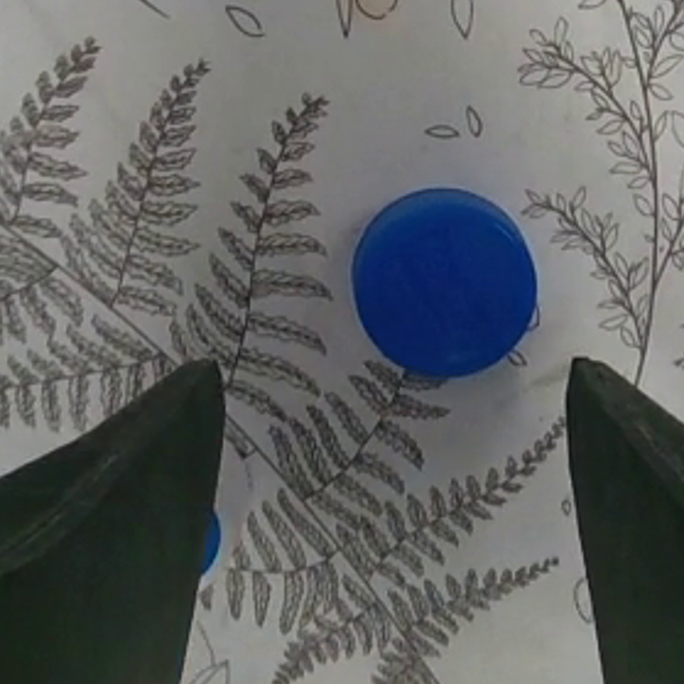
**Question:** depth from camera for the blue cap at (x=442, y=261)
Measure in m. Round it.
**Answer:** 0.15 m

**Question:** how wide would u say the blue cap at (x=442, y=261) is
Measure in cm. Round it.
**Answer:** 3 cm

